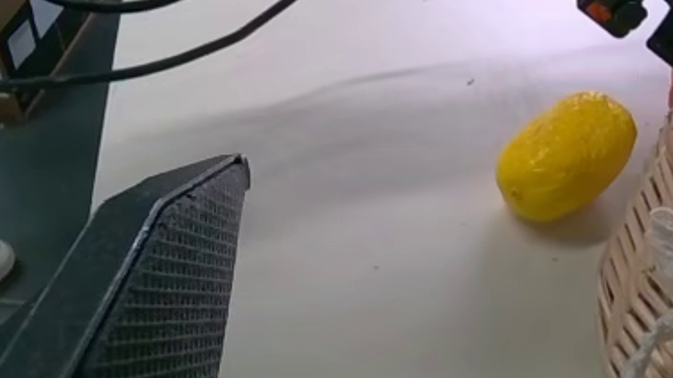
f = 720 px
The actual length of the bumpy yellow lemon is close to 6.4 centimetres.
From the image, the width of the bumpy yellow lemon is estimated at 4.2 centimetres.
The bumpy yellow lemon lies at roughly 29.6 centimetres from the camera.
